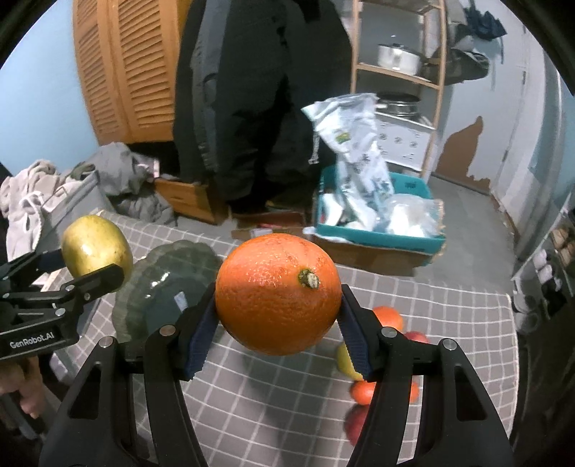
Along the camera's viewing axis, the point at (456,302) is 315 millimeters out.
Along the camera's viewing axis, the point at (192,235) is 460 millimeters out.
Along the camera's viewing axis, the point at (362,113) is 496 millimeters out.
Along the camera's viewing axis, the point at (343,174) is 522 millimeters out.
